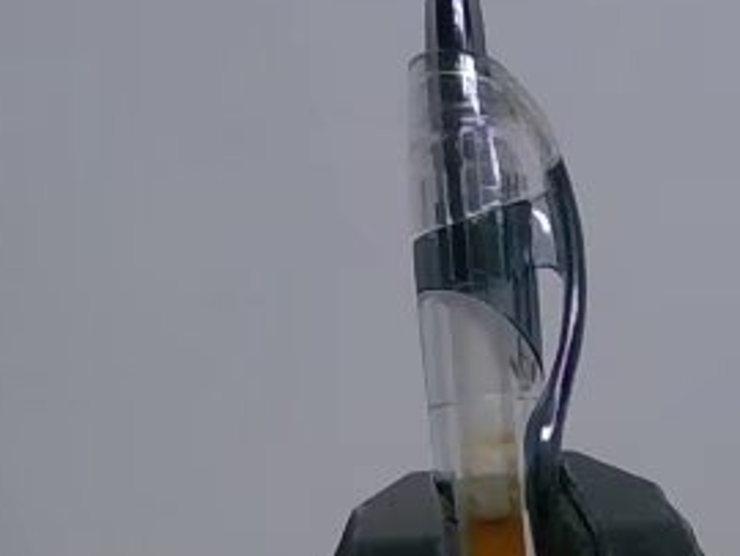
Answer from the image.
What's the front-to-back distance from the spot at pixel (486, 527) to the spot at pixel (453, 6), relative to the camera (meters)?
0.024 m
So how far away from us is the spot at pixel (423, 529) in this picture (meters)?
0.080 m
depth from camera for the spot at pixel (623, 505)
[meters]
0.079 m
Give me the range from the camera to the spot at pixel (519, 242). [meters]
0.098 m
